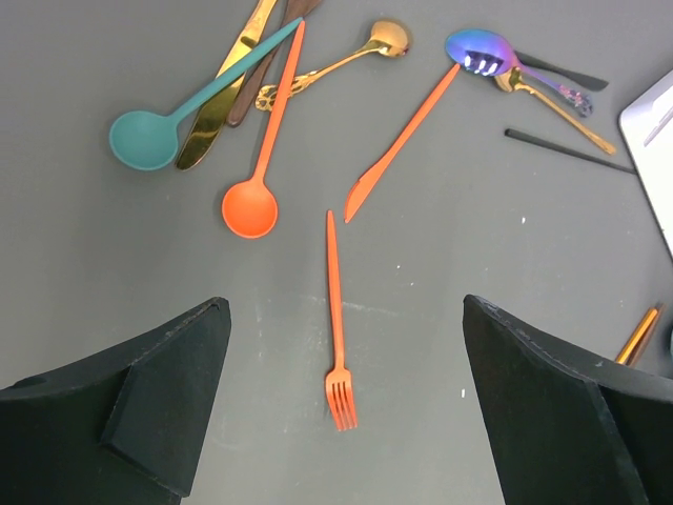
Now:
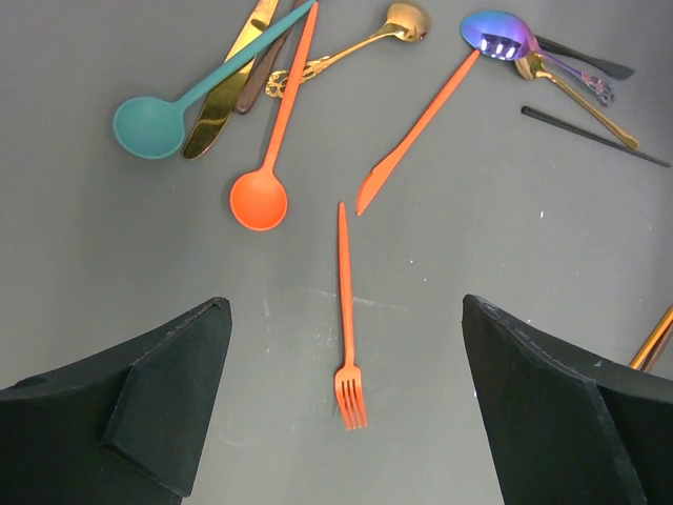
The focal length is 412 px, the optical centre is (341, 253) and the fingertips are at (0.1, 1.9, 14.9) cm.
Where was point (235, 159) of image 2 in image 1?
[226, 169]
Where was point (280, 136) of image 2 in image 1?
[269, 148]
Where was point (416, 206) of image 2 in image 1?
[402, 214]
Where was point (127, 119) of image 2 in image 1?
[123, 132]
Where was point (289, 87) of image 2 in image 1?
[278, 101]
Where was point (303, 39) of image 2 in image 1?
[291, 55]
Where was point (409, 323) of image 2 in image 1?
[397, 326]
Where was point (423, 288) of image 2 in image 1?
[410, 293]
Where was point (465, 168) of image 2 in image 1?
[448, 178]
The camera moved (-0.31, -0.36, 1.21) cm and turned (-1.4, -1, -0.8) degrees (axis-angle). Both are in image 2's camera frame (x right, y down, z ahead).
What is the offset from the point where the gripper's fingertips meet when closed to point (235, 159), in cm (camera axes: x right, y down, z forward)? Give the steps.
Same point in image 1: (226, 169)
Lens distortion: small
With the camera's turn undone = (226, 169) rotated by (1.4, 1, 0.8) degrees = (234, 157)
Shift in y = 157 - 159 = -2 px, too small to triangulate
Estimated depth: about 30.0 cm
Right of the camera = (x - centre x) * depth / focal length = (235 - 341) * 30.0 / 412 = -7.7 cm
Down from the camera = (y - centre y) * depth / focal length = (159 - 253) * 30.0 / 412 = -6.8 cm
From the fingertips = (right, down, depth) - fingertips = (-7.7, -6.8, 30.0) - (0.1, 1.9, 14.9) = (-7.8, -8.7, 15.1) cm
Between the fingers? no
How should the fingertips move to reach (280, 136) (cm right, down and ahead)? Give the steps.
Same point in image 1: (269, 148)
Lens distortion: small
With the camera's turn undone = (269, 148) rotated by (1.4, 1, 0.8) degrees = (277, 137)
Shift in x = 277 - 280 = -3 px, too small to triangulate
Estimated depth: about 30.5 cm
Right of the camera = (x - centre x) * depth / focal length = (280 - 341) * 30.5 / 412 = -4.5 cm
Down from the camera = (y - centre y) * depth / focal length = (136 - 253) * 30.5 / 412 = -8.7 cm
From the fingertips = (right, down, depth) - fingertips = (-4.5, -8.7, 30.5) - (0.1, 1.9, 14.9) = (-4.6, -10.6, 15.6) cm
Between the fingers? no
